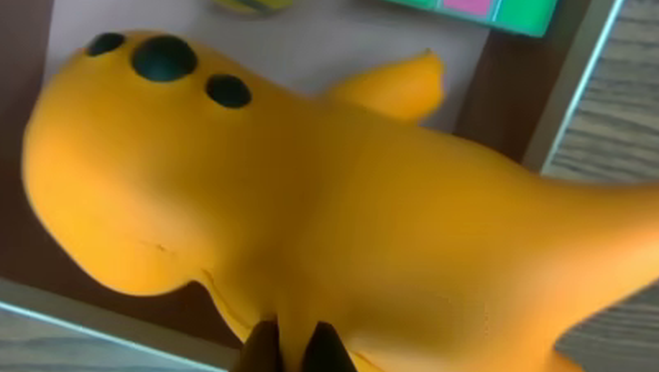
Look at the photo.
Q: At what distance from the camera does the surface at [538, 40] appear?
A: approx. 17.8 centimeters
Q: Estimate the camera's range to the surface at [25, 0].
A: approx. 20.1 centimeters
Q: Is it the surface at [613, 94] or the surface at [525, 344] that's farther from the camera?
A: the surface at [613, 94]
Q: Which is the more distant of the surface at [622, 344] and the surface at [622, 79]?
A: the surface at [622, 344]
